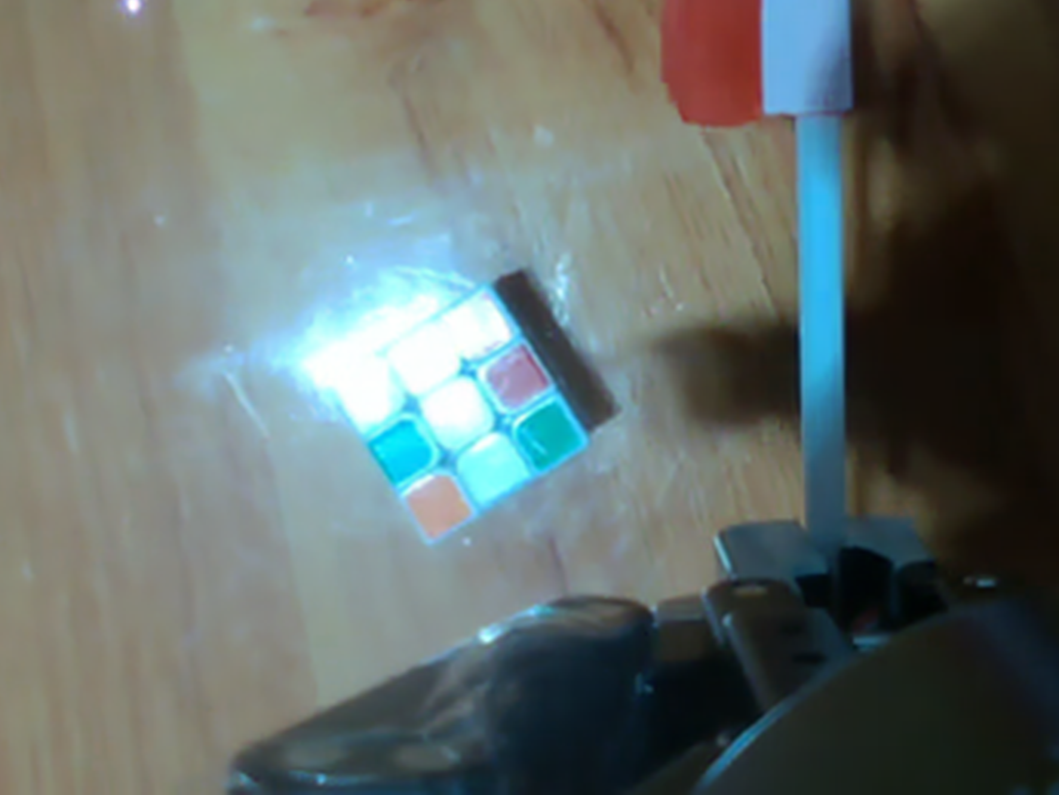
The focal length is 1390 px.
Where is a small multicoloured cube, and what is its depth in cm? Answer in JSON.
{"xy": [452, 400], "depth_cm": 39.1}
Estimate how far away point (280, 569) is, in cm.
44.6
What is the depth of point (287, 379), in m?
0.447
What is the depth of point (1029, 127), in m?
0.446
